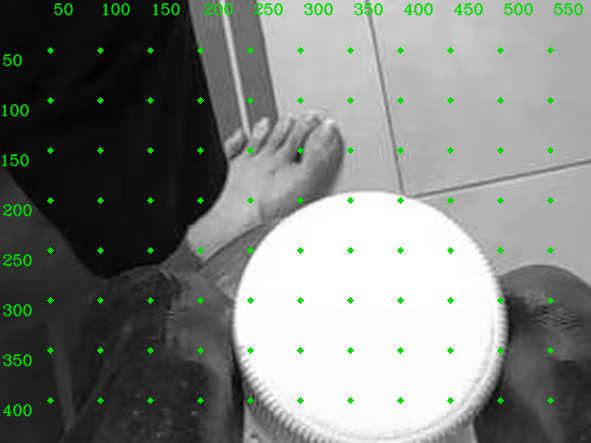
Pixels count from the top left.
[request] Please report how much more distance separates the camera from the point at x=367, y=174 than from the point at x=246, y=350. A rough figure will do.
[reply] The distance from the camera to the point at x=367, y=174 minus the distance to the point at x=246, y=350 comes out to 60 centimetres.
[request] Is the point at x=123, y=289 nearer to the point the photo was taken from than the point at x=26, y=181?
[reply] Yes
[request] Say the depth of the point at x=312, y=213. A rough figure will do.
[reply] The distance from the camera to the point at x=312, y=213 is 9 centimetres.
